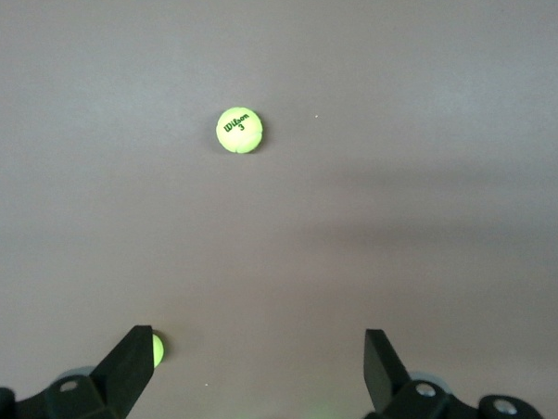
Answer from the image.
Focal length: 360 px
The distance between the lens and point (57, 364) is 66.2 cm.
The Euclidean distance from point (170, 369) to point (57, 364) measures 21.0 cm.
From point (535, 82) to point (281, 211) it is 45.4 cm.
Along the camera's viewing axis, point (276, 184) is 59.5 cm out.
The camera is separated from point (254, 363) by 66.2 cm.
